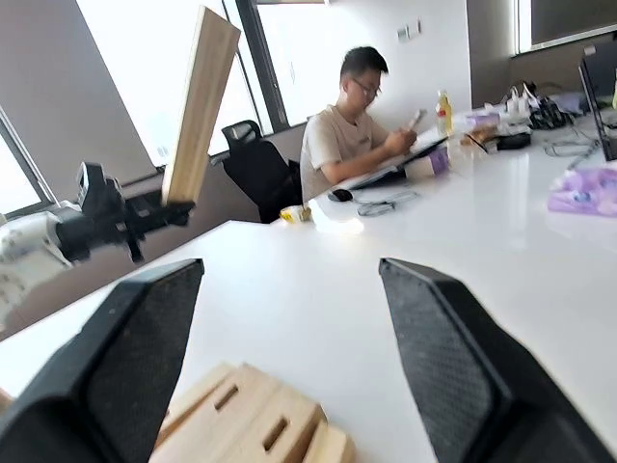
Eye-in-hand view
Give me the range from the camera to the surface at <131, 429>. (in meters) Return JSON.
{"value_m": 0.063}

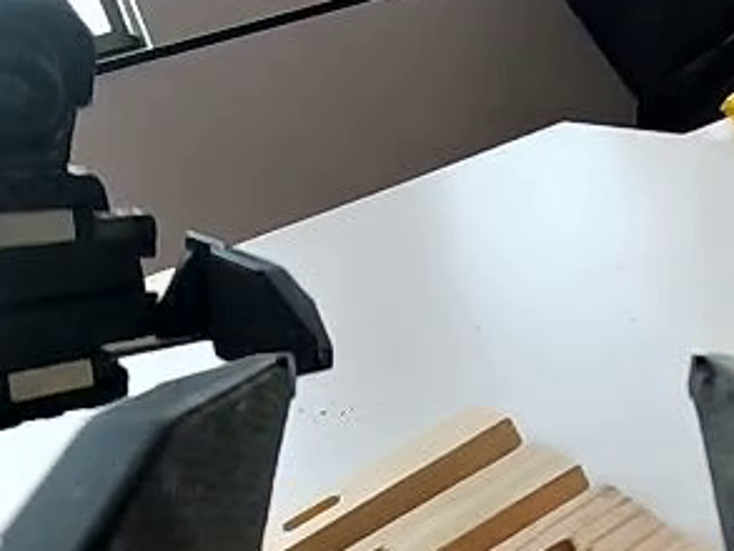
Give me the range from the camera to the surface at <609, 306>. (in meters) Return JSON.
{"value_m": 0.471}

